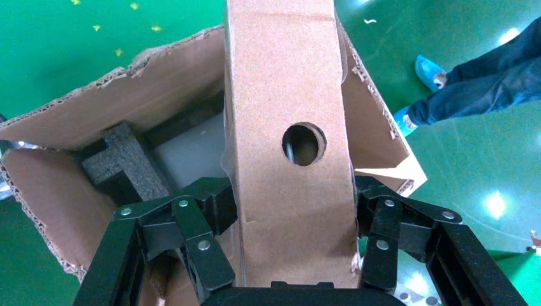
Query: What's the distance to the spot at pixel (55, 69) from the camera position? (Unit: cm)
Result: In this image, the depth of the spot at pixel (55, 69) is roughly 46.2 centimetres.
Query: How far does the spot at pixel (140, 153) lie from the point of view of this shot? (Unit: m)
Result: From where the picture was taken, the spot at pixel (140, 153) is about 0.455 metres away.
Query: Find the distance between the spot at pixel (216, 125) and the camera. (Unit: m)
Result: Relative to the camera, the spot at pixel (216, 125) sits at a depth of 0.583 metres.
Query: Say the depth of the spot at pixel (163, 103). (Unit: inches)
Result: The estimated depth of the spot at pixel (163, 103) from the camera is 18.3 inches.
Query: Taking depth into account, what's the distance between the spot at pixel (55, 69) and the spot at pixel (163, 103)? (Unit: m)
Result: The real-world distance between the spot at pixel (55, 69) and the spot at pixel (163, 103) is approximately 0.190 metres.
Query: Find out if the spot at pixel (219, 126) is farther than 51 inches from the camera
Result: No
